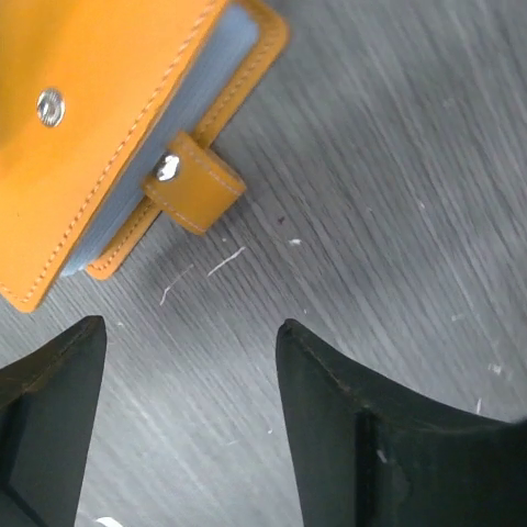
[request] For a narrow frame that holds only half the photo, left or right, which half should go in so the metal snap stud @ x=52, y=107 is excluded?
[reply] right
[request] To slide the card holder @ x=74, y=156 away from the centre of the photo, which side of it should you push on, right or left?
[reply] right
[request] To blur out the part of the card holder @ x=74, y=156 for privacy, which half of the image can stay sharp, right or left?
[reply] right
